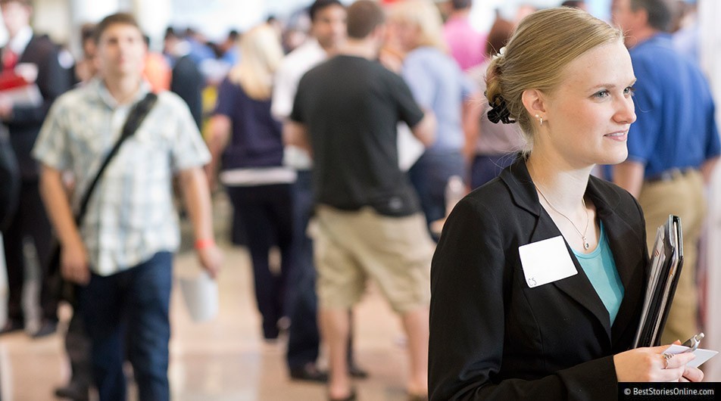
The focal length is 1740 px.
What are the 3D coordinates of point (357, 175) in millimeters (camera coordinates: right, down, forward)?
(-11, -104, 7359)

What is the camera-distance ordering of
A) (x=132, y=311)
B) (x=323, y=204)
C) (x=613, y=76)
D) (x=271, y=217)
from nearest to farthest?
(x=613, y=76), (x=132, y=311), (x=323, y=204), (x=271, y=217)

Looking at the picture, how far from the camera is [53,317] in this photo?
8.55m

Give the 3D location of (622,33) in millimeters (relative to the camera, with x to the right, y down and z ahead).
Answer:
(456, -291, 3037)

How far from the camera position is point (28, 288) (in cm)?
1295

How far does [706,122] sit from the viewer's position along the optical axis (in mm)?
7039

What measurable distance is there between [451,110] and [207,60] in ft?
36.1

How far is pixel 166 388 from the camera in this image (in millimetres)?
6355

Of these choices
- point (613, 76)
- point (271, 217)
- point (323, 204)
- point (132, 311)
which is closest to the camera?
point (613, 76)

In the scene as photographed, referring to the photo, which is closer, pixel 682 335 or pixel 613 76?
pixel 613 76

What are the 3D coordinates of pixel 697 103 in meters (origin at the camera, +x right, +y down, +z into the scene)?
(1.31, -0.38, 6.79)

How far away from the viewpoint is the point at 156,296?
20.7ft

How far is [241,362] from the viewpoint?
945 cm

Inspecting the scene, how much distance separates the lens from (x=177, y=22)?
3158 cm

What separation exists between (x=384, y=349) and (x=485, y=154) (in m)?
1.38

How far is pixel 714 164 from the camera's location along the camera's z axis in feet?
23.7

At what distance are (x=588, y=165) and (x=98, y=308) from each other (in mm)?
3679

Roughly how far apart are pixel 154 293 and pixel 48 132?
2.55 feet

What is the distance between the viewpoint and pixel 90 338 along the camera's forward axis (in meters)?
6.58

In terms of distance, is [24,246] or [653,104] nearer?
[653,104]

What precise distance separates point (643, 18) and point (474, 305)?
4156 millimetres

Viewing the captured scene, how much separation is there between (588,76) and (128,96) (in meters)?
3.76
